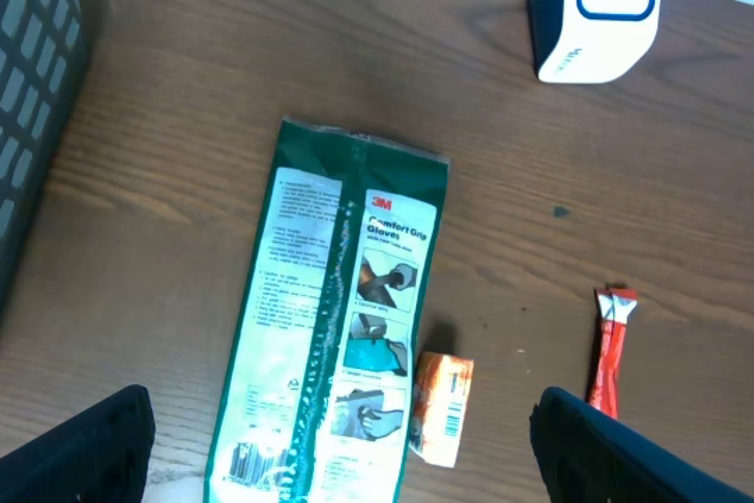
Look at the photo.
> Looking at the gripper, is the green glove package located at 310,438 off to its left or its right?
left
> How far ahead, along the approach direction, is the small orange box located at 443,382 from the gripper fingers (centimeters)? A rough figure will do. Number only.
18
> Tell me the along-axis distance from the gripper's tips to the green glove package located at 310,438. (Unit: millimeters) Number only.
152
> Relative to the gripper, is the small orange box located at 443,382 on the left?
no
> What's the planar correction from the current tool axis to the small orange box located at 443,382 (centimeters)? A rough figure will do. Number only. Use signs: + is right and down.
7, 15
